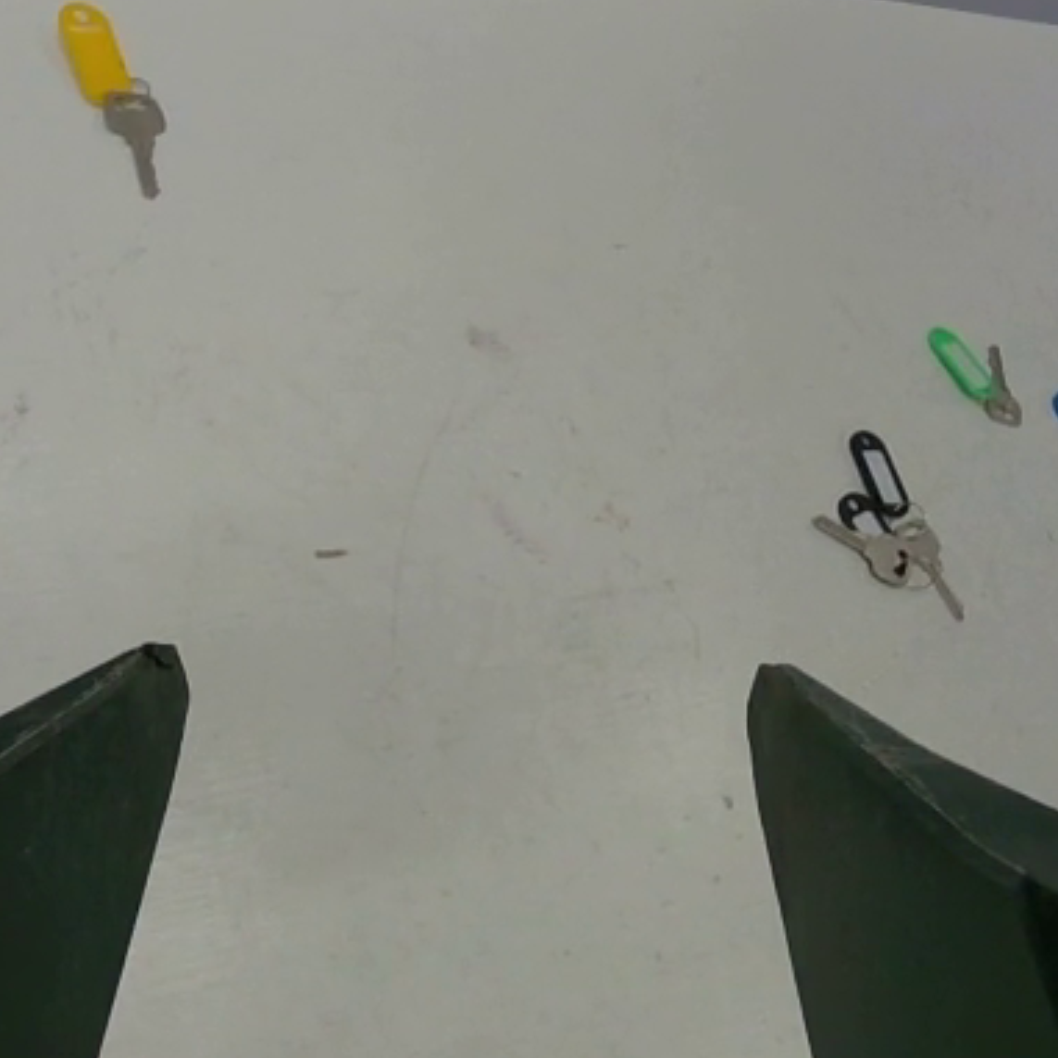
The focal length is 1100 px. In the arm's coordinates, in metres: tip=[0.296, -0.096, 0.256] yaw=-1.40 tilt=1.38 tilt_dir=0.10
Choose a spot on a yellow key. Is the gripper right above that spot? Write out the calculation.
Yellow key: at (87, 31)
Spot straight below the gripper: (221, 929)
Error right in the image ≈ -0.107 m
Error up in the image ≈ 0.354 m
Image right, in the arm's axes = (cos(yaw), sin(yaw)) = (cos(-1.40), sin(-1.40)) = (0.170, -0.985)
Image up, in the arm's axes = (-sin(yaw), cos(yaw)) = (0.985, 0.170)
Move = error right × image right + error up × image up = -0.107 × (0.170, -0.985) + 0.354 × (0.985, 0.170) = (0.331, 0.166) m
New position = tip + move = (0.296, -0.096) + (0.331, 0.166) = (0.627, 0.070) m
Distance to move = √(0.331² + 0.166²) = 0.370 m
Lined up (within 0.02 m)? 0.370 ≥ 0.02, so no
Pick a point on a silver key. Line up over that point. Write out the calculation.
Silver key: at (129, 112)
Spot straight below the gripper: (221, 929)
Error right in the image ≈ -0.085 m
Error up in the image ≈ 0.327 m
Image right, in the arm's axes = (cos(yaw), sin(yaw)) = (cos(-1.40), sin(-1.40)) = (0.170, -0.985)
Image up, in the arm's axes = (-sin(yaw), cos(yaw)) = (0.985, 0.170)
Move = error right × image right + error up × image up = -0.085 × (0.170, -0.985) + 0.327 × (0.985, 0.170) = (0.308, 0.139) m
New position = tip + move = (0.296, -0.096) + (0.308, 0.139) = (0.604, 0.043) m
Distance to move = √(0.308² + 0.139²) = 0.338 m
Already lined up (within 0.02 m)? 0.338 ≥ 0.02, so no
